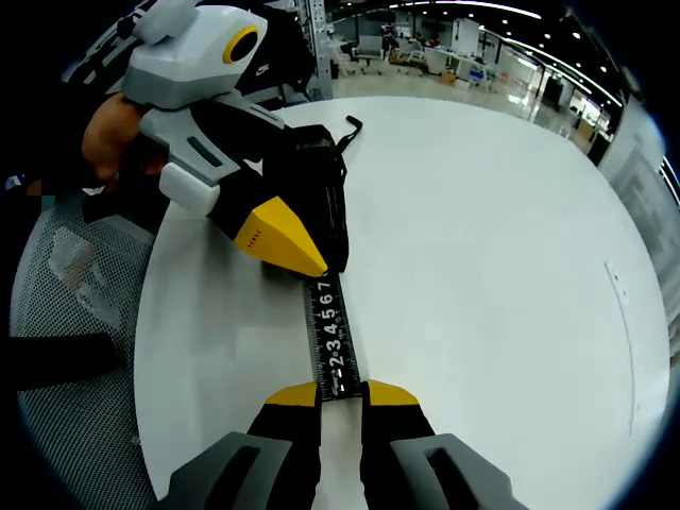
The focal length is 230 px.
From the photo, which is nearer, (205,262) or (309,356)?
(309,356)

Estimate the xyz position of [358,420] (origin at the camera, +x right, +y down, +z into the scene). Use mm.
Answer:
(9, 89, 111)

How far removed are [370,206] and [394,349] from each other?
113mm

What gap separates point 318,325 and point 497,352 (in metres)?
0.12

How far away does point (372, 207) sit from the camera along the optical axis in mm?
180

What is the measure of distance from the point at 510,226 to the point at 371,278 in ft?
0.47

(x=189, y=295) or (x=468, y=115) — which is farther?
(x=468, y=115)

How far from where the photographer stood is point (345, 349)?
11.6 centimetres

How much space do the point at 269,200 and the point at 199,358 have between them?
4.90 inches

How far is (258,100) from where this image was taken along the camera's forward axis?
0.72 m

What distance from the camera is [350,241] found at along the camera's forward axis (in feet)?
0.54

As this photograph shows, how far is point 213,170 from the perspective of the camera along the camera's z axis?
8.7 centimetres

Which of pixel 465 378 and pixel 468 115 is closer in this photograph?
pixel 465 378

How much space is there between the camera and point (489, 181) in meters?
0.19

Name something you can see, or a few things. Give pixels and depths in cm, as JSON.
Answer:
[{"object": "blade", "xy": [330, 340], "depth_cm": 11.8}]

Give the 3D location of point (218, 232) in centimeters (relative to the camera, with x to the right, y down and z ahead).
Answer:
(-11.6, -3.4, 18.3)

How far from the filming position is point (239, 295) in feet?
0.50

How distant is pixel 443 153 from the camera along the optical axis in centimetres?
21.3
